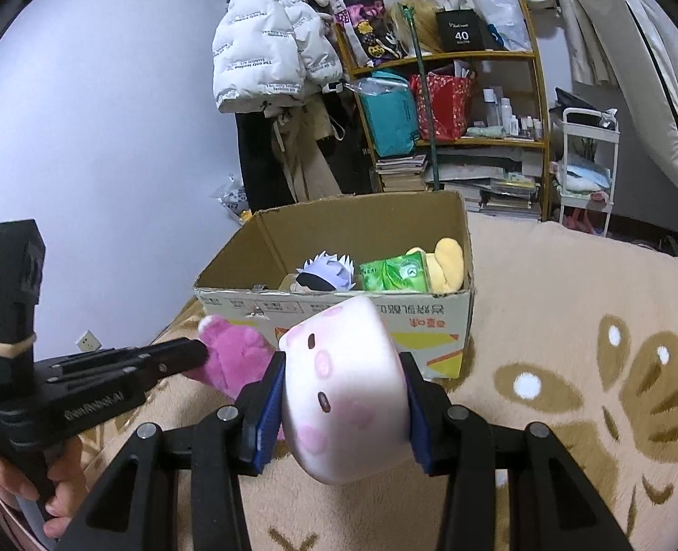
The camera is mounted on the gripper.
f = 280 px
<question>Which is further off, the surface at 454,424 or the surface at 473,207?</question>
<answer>surface at 473,207</answer>
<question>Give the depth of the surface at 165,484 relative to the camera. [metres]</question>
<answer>0.05</answer>
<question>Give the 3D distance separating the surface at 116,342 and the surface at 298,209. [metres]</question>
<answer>1.11</answer>
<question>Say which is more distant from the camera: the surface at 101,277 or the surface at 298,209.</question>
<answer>surface at 101,277</answer>
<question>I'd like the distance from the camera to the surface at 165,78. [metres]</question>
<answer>0.83</answer>
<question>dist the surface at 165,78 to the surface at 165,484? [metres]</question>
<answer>1.40</answer>
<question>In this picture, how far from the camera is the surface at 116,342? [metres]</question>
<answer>0.90</answer>
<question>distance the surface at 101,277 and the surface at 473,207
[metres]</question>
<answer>1.50</answer>
